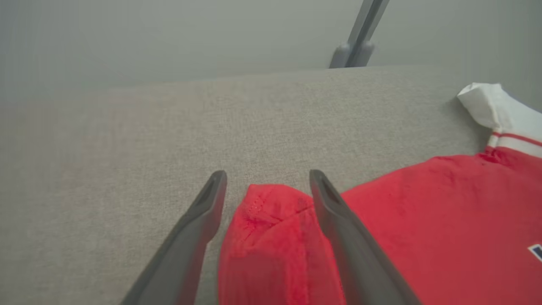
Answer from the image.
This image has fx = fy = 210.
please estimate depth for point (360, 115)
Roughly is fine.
Approx. 21 centimetres.
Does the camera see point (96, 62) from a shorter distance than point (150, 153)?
No.
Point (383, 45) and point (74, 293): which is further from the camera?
Point (383, 45).
